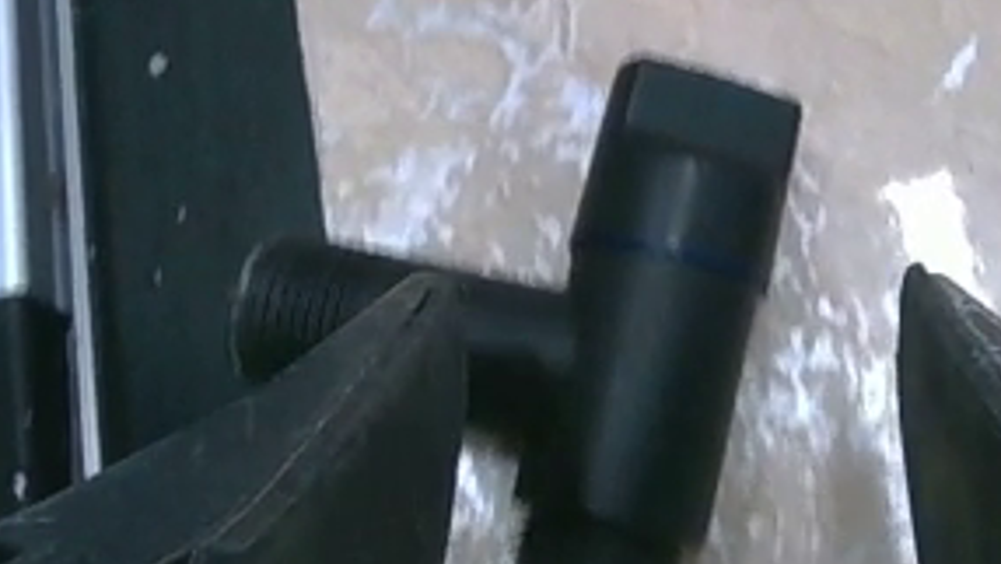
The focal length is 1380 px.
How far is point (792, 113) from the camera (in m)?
0.178
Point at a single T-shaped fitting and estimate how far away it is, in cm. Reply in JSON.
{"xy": [670, 292], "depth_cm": 16.4}
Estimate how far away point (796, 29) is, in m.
0.196
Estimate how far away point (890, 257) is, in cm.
18.3
